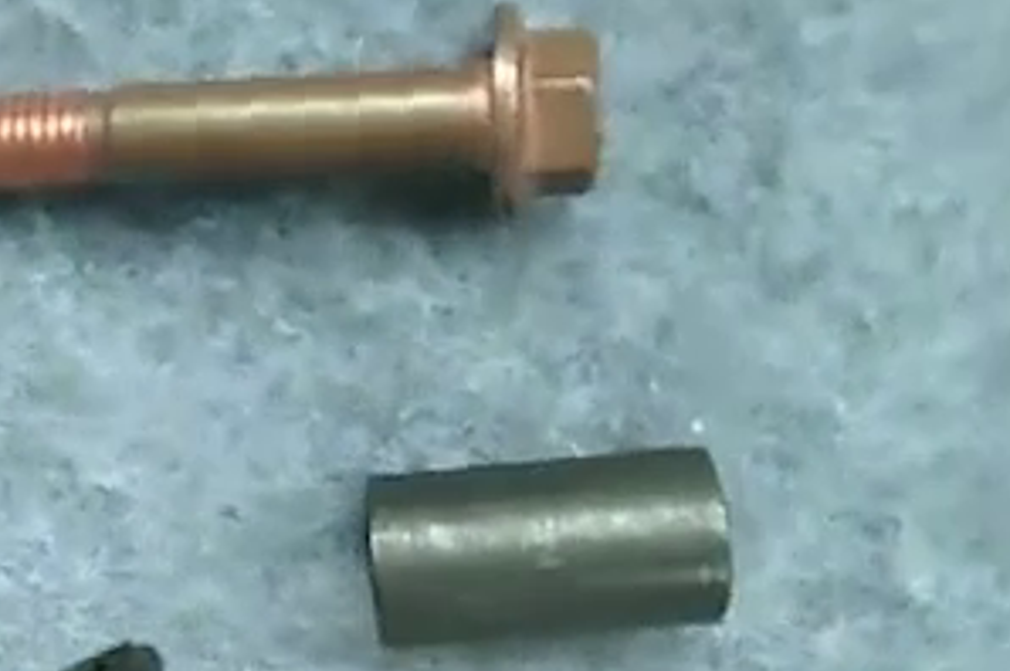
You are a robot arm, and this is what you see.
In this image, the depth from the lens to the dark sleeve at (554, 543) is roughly 5.7in.
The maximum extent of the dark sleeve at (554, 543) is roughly 1.4in.
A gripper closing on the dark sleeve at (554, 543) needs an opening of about 0.7in.
